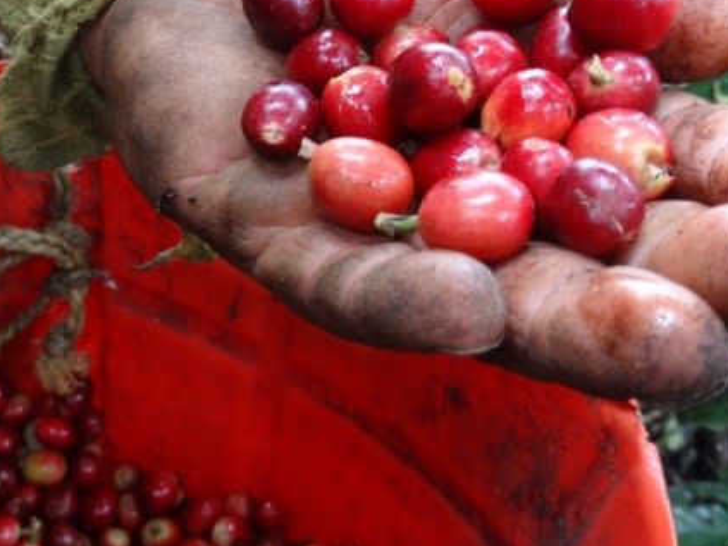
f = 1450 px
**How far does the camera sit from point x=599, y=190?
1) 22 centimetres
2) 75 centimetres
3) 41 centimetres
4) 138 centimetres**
1

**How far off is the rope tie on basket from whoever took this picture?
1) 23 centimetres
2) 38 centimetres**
2

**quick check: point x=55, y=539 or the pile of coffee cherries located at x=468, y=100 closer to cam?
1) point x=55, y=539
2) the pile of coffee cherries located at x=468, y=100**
2

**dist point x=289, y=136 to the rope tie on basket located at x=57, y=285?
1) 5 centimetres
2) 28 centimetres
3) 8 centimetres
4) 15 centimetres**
4

